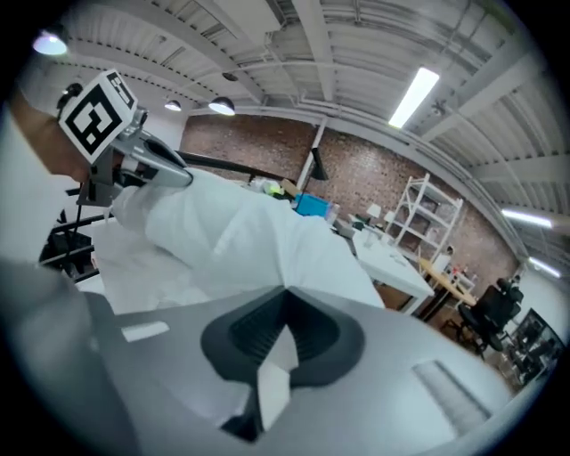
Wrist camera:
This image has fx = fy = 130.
camera to the spot at <366, 162> distance pls -> 241 centimeters
What's the camera's distance to the spot at <248, 148>? -> 334 centimeters
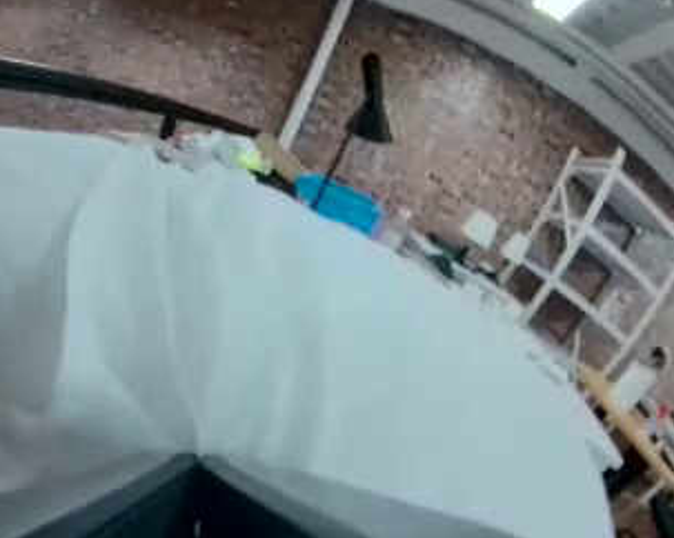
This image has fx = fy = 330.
camera to the spot at <441, 192> distance pls -> 291 centimeters
What's the camera's distance to the spot at <497, 198>? -> 289 centimeters
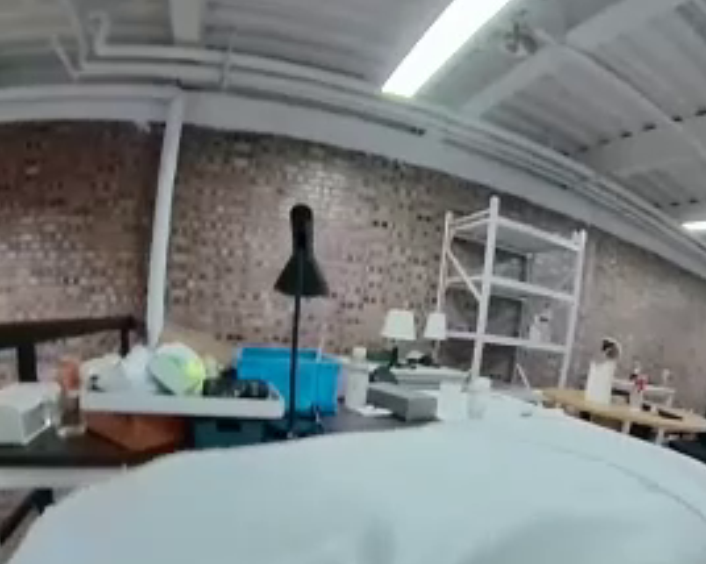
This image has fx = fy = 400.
camera to the spot at <443, 151> distance pls -> 346 centimeters
What's the camera's distance to the spot at <391, 172>? -> 335 centimeters
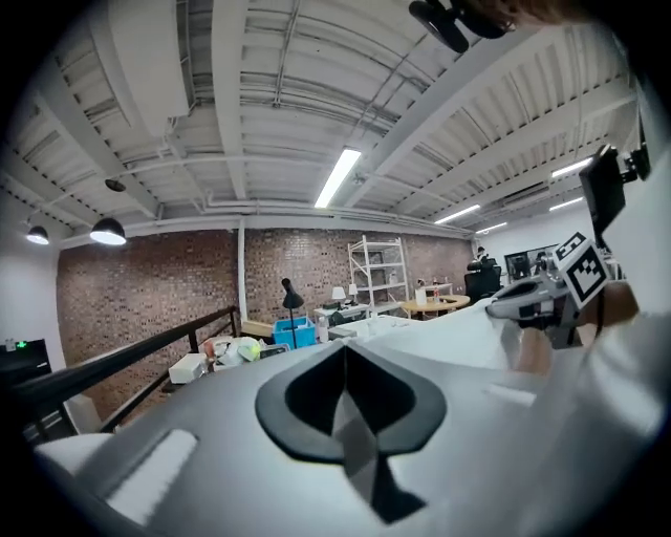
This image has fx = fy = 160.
camera to the spot at <323, 267> distance pls -> 319 centimeters
What's the camera's distance to the spot at <433, 149>? -> 194 centimeters
